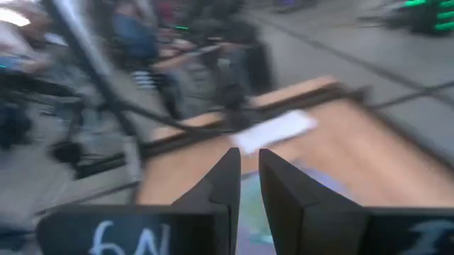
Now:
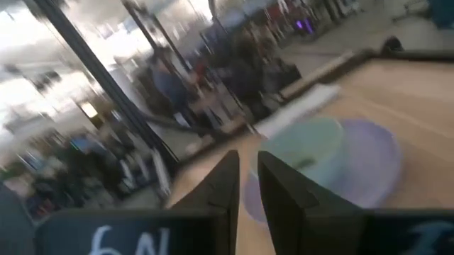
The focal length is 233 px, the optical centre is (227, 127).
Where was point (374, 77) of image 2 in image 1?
[342, 121]
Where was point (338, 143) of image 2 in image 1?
hidden
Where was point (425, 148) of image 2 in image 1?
hidden
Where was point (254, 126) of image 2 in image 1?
[229, 136]
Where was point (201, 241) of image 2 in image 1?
on the gripper
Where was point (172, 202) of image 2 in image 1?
[145, 199]
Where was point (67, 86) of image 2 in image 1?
out of view
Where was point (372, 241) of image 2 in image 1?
on the gripper
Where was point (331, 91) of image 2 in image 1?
[305, 121]
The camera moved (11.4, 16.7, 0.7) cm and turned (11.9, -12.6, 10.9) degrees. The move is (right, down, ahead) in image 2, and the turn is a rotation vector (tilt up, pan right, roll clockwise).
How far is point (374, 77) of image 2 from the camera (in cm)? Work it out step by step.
Same point in image 1: (342, 121)
Lens distortion: small
With the camera's turn undone = (342, 121) rotated by (-11.9, 12.6, -10.9) degrees = (417, 142)
Parallax in y = 142 - 77 = 65 px
Pixels from centre = 142 - 127 = 15 px
Depth = (focal length × move down - pixels from centre × move ahead) / parallax = (233 × 16.7 - 15 × 0.7) / 65 = (3891.1 - 10.5) / 65 = 3880.6 / 65 = 59.7 cm
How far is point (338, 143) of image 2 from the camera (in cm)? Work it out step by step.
Same point in image 1: hidden, so can't triangulate
Depth by eye ≈ 29.8 cm
